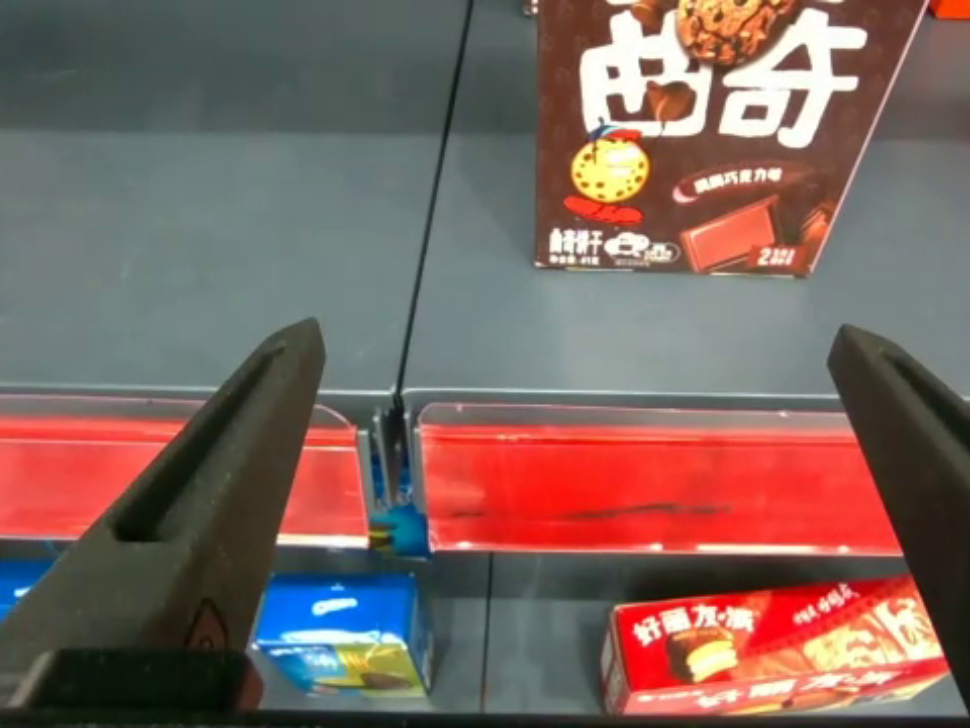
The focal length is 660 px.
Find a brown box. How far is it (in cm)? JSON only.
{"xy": [714, 98], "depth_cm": 20.0}
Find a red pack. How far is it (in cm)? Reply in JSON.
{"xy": [827, 646], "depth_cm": 48.1}
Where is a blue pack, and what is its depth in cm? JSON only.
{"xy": [342, 635], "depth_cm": 48.0}
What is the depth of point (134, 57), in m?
0.323
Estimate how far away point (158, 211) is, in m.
0.259
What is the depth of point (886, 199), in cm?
27.4
